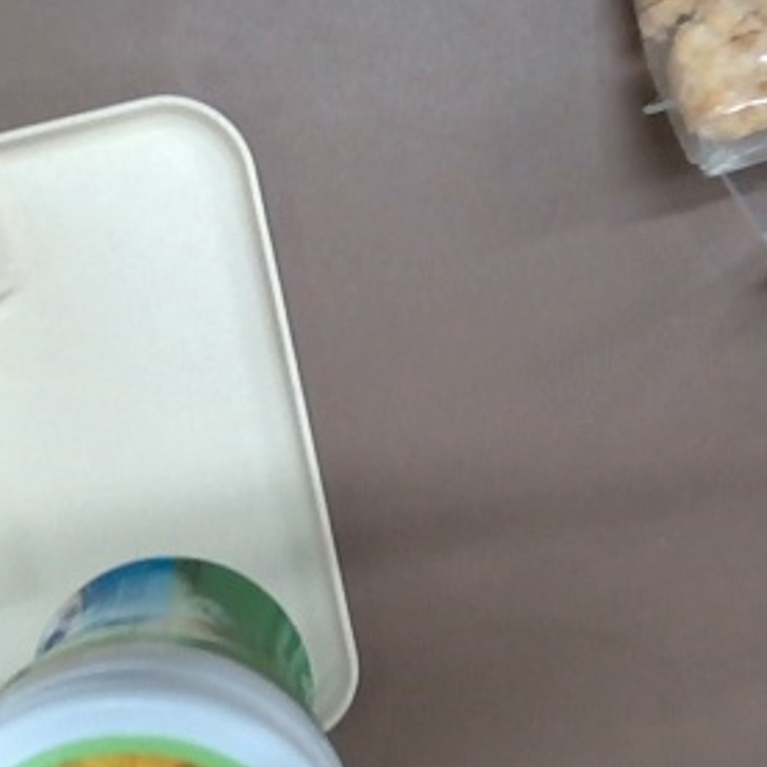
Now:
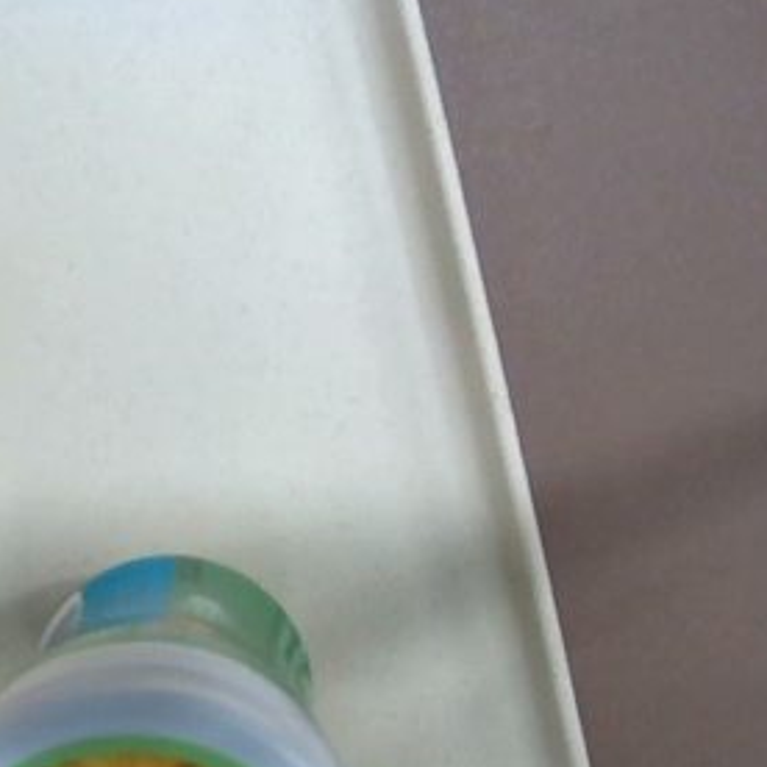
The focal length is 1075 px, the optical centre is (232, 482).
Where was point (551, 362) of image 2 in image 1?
[330, 372]
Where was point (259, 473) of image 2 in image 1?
[189, 419]
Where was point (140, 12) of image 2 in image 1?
[139, 202]
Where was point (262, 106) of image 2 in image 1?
[194, 248]
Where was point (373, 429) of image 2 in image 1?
[243, 400]
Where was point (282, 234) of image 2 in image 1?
[202, 307]
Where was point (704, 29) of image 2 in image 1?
[407, 216]
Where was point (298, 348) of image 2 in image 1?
[208, 361]
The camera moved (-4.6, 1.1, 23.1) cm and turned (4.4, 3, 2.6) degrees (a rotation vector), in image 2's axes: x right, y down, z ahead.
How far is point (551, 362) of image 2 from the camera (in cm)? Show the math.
In image 1: (330, 372)
Lens distortion: small
Corrected for the turn = (330, 372) rotated by (-4.4, -3, -2.6) degrees = (270, 452)
Disparity in x = 270 - 551 = -281 px
Pixels from centre = 270 - 232 = 38 px
Depth = (focal length · move right - pixels from centre · move ahead) / disparity = (1075 · (-4.6) - 38 · 23.1) / (-281) = (-4945 - 877.8) / (-281) = -5822.8 / (-281) = 20.7 cm
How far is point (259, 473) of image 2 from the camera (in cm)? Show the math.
In image 1: (189, 419)
Lens distortion: small
Corrected for the turn = (189, 419) rotated by (-4.4, -3, -2.6) degrees = (132, 505)
Disparity in x = 132 - 259 = -127 px
Pixels from centre = 132 - 232 = -100 px
Depth = (focal length · move right - pixels from centre · move ahead) / disparity = (1075 · (-4.6) - (-100) · 23.1) / (-127) = (-4945 - (-2310)) / (-127) = -2635 / (-127) = 20.7 cm
